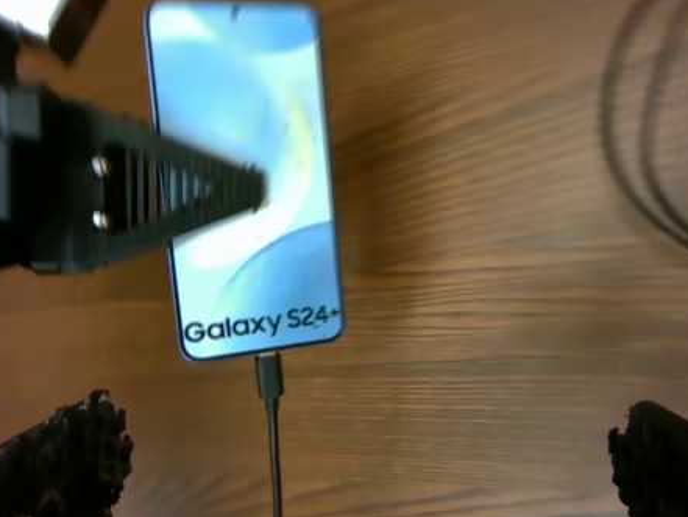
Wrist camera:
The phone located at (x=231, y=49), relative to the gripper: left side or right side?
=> left
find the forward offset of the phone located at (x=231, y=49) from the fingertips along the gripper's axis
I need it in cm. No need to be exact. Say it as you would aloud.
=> seventeen centimetres
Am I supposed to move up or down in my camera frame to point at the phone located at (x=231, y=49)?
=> up
